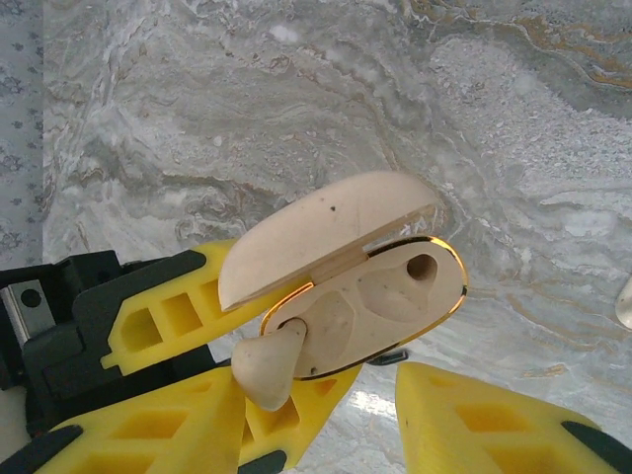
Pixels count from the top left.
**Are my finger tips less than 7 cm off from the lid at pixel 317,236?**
Yep

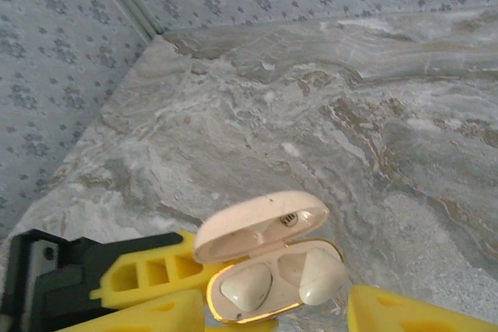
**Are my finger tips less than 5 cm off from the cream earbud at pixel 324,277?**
Yep

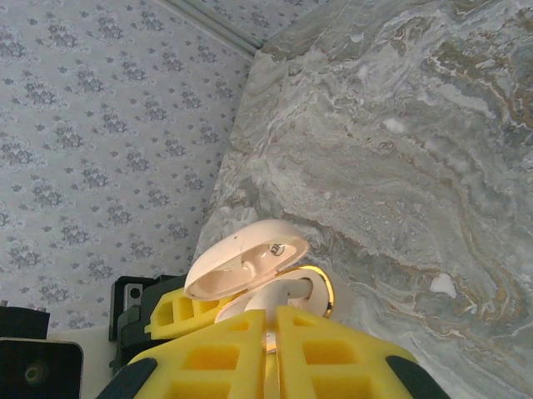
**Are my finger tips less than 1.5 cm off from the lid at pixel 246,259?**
Nope

